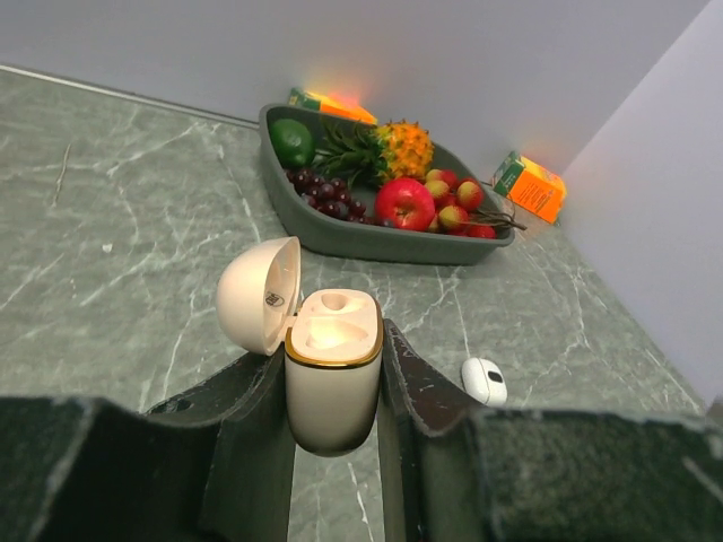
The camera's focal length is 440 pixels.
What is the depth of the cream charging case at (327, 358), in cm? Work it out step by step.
Real span ≈ 5.2 cm
Endpoints: (254, 247), (372, 425)
Span in pixels = sqrt((372 - 254)^2 + (425 - 247)^2) = 214 px
Distance from the camera = focal length * real span / span in pixels = 440 * 5.2 / 214 = 10.7 cm
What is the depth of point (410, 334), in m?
0.482
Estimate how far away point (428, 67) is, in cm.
70.8
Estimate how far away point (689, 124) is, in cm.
73.0
